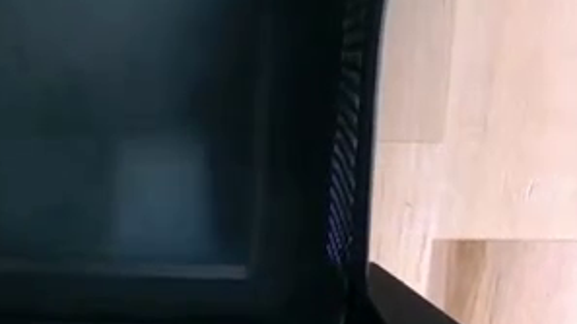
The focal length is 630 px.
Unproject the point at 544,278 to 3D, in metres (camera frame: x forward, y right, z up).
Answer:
(0.145, 0.060, -0.027)

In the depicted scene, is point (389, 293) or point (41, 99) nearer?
point (389, 293)

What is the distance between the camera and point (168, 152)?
0.434 feet

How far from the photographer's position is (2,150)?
0.131m

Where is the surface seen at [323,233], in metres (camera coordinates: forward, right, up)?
(0.137, 0.008, -0.016)

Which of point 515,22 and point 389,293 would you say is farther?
point 515,22

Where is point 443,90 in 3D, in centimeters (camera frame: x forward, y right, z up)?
(13.3, 3.3, 1.5)

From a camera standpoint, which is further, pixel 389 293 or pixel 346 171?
pixel 346 171

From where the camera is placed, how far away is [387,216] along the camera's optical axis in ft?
0.455

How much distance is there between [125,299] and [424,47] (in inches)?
3.33

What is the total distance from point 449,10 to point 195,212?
6.8 centimetres

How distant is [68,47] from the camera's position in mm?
127

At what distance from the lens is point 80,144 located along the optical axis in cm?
13.1

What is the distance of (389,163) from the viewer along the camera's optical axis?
0.136 m

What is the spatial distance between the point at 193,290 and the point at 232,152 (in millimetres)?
33

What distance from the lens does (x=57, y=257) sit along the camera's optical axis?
13.7 cm

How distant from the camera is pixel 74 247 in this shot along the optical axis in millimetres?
136

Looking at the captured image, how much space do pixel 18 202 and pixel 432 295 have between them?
0.308 ft

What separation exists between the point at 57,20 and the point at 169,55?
0.023 meters

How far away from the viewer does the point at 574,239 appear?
0.143m

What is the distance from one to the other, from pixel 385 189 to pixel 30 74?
3.05 inches
